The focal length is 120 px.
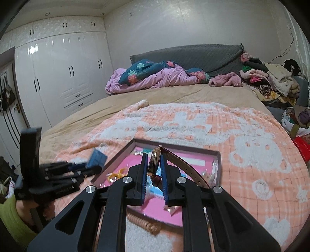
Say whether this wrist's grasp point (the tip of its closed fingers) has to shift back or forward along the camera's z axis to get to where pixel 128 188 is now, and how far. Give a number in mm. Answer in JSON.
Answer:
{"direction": "back", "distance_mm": 59}

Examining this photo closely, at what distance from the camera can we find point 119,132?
579mm

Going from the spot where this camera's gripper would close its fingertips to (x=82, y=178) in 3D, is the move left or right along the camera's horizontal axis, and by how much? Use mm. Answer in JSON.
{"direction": "left", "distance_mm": 117}

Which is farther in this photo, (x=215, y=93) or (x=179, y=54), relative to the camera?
(x=179, y=54)

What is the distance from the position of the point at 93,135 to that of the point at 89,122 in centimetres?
29.0

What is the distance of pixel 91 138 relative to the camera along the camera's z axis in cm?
56.6

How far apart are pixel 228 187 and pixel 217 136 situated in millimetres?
233

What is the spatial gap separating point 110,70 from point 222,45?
8.473 feet

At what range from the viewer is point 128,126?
61.9 cm

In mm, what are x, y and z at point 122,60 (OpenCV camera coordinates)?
(-763, -1622, 2451)

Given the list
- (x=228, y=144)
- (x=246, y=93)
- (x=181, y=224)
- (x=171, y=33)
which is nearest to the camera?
(x=181, y=224)

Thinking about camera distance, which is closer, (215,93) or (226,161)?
(226,161)

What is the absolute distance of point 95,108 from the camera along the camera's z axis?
3.779ft

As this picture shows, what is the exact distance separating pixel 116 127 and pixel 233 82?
1.294 meters

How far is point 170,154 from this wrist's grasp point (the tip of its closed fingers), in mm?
19

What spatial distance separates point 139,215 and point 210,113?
23.07 inches

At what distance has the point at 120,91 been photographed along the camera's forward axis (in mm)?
1601

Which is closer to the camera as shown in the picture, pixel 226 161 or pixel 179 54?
pixel 226 161

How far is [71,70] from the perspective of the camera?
174.3 cm

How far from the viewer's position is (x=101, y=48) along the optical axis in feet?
7.278

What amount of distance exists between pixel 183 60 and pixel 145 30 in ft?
3.619

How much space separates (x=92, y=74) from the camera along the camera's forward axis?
221.3 centimetres

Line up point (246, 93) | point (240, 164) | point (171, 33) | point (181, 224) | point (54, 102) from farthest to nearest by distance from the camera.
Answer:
point (171, 33), point (54, 102), point (246, 93), point (240, 164), point (181, 224)

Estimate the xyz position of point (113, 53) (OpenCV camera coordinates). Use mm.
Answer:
(-1034, -1866, 2457)

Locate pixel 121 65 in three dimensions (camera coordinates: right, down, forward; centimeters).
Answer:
(-78.5, -150.7, 252.7)

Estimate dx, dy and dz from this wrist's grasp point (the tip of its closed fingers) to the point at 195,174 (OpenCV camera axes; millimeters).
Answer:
(44, 15, -11)

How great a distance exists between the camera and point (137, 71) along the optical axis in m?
1.459
